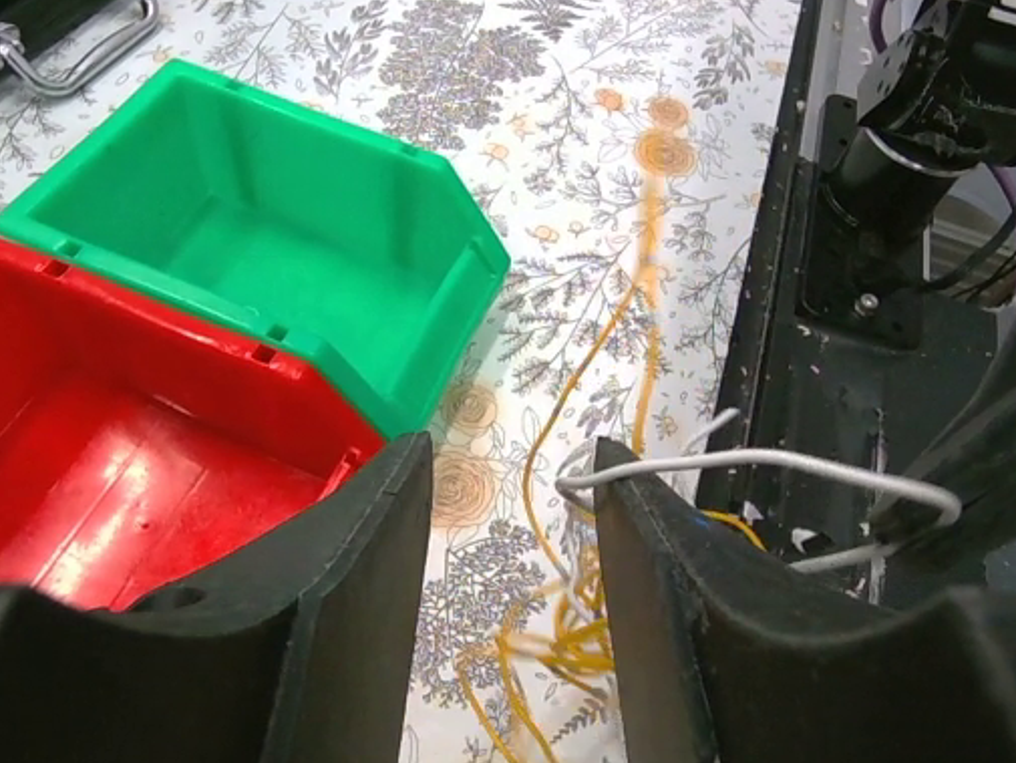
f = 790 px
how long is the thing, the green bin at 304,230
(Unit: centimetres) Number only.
18.2
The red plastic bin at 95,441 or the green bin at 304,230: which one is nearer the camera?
red plastic bin
